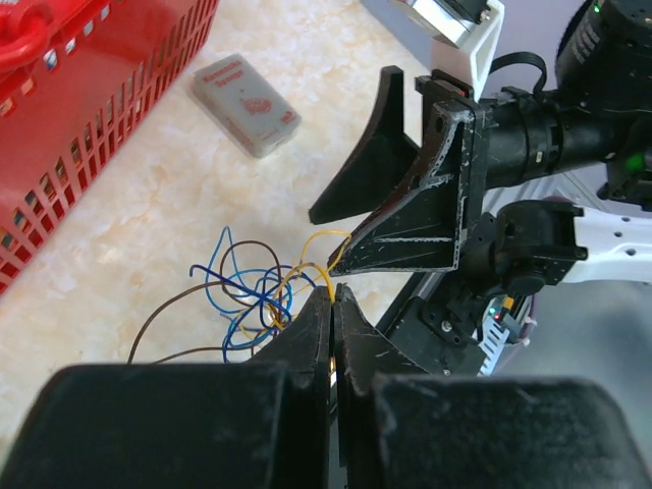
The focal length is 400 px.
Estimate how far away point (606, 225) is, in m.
0.37
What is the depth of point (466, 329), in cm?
47.1
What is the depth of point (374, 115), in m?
0.28
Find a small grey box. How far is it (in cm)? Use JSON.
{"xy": [248, 105], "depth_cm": 43.8}
